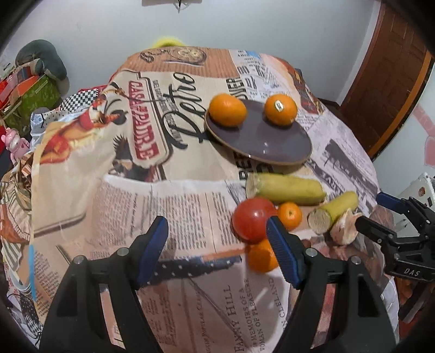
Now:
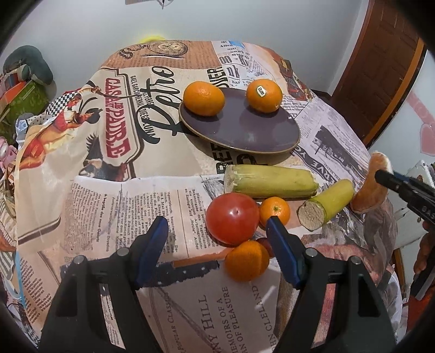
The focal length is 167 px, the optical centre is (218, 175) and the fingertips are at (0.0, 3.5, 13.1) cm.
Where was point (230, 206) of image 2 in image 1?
[254, 208]
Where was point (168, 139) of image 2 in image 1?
[196, 146]
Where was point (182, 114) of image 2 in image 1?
[208, 124]
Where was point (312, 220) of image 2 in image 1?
[319, 225]
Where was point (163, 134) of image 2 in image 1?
[190, 141]
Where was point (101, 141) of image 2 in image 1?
[130, 143]
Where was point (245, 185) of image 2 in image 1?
[266, 191]
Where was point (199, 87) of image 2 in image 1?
[224, 101]
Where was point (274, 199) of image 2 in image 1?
[289, 205]
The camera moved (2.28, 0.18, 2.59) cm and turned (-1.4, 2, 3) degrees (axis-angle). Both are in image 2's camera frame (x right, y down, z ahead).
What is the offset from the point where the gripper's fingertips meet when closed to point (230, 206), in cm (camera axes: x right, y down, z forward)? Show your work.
In image 1: (254, 208)
Lens distortion: too large to triangulate
Estimated depth ≈ 13.7 cm
Right of the camera = (x - centre x) * depth / focal length = (230 - 218) * 13.7 / 167 = 1.0 cm
Down from the camera = (y - centre y) * depth / focal length = (206 - 175) * 13.7 / 167 = 2.5 cm
Offset = (right, down, depth) - fingertips = (1.0, 2.5, 13.7) - (0.0, 3.5, 13.1) = (1.0, -1.0, 0.6) cm
Between the fingers? maybe
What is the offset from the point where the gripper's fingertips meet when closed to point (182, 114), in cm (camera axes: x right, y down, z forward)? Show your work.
In image 1: (208, 124)
Lens distortion: too large to triangulate
Estimated depth ≈ 22.0 cm
Right of the camera ≈ -5.1 cm
Down from the camera ≈ -8.4 cm
Offset = (right, down, depth) - fingertips = (-5.1, -8.4, 22.0) - (0.0, 3.5, 13.1) = (-5.1, -11.9, 8.9) cm
Between the fingers? no
